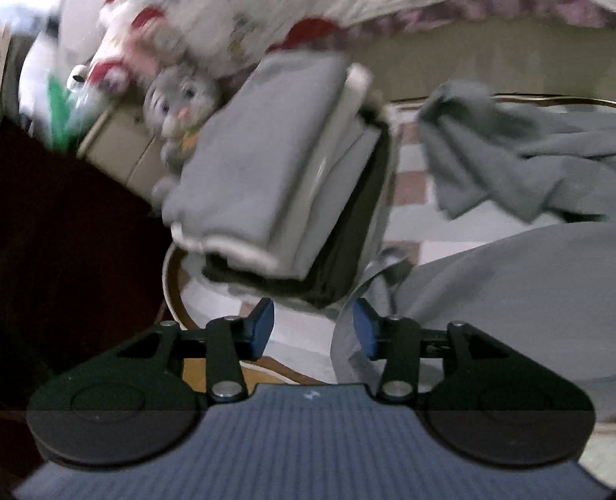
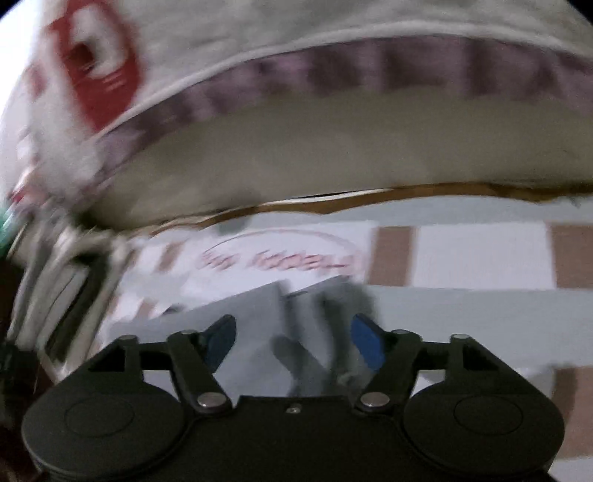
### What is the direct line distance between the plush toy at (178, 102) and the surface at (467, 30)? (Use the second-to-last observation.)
Roughly 614 millimetres in a straight line.

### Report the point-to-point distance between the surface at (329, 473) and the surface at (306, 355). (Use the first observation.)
Best guess: 405 millimetres.

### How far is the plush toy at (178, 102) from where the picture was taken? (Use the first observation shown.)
The camera is 569 millimetres from the plush toy at (178, 102).

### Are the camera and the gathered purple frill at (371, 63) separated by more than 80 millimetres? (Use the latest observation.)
Yep

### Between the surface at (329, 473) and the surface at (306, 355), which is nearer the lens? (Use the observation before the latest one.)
Closer: the surface at (329, 473)

